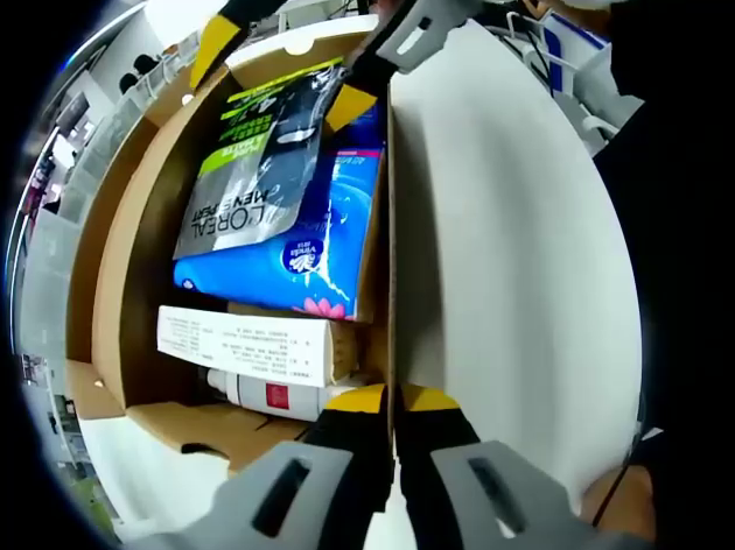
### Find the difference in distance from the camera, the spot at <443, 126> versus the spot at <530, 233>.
0.04 meters

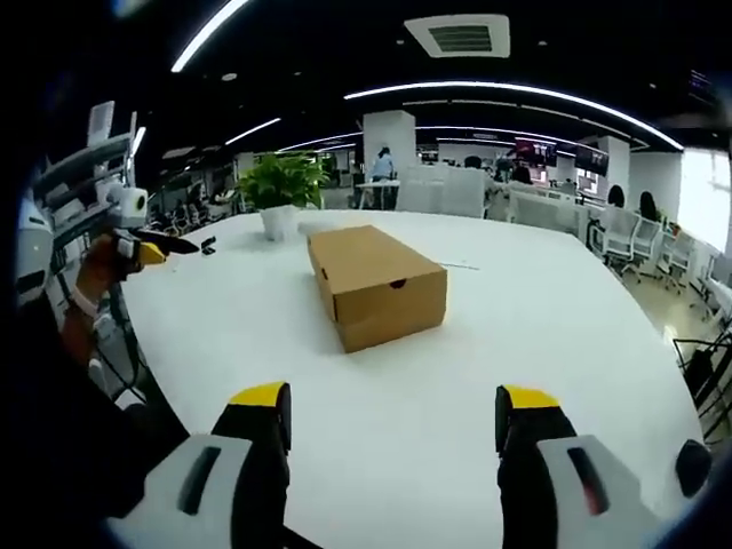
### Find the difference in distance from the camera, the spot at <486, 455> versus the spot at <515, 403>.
0.09 meters

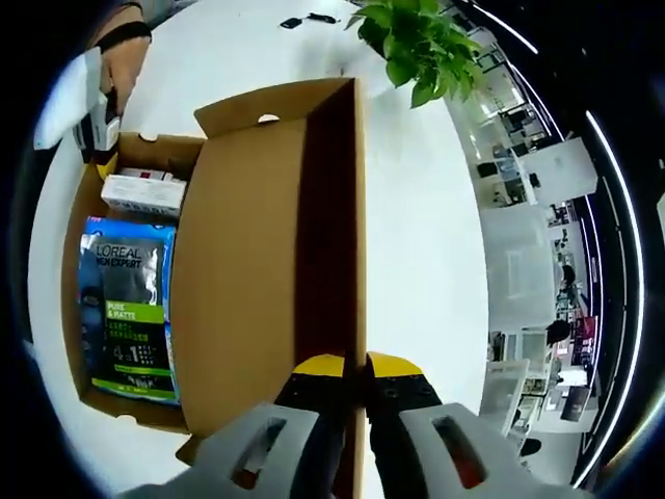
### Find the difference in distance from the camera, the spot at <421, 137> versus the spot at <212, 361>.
0.43 meters

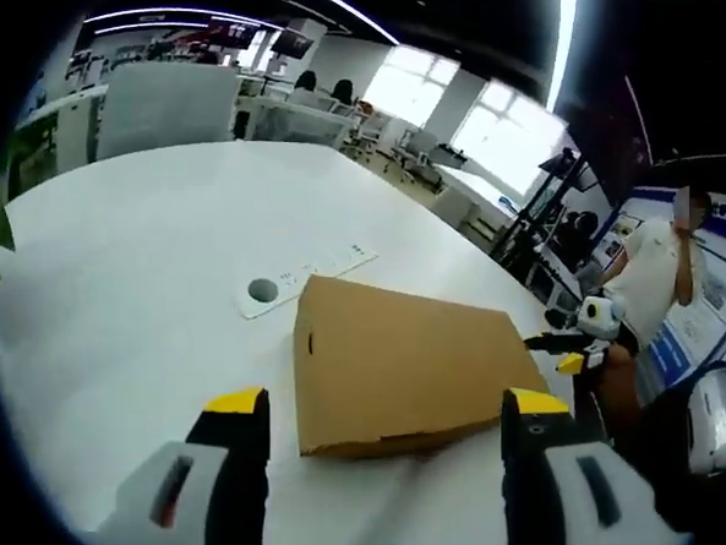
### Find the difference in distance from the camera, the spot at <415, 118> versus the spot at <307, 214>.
4.05 meters

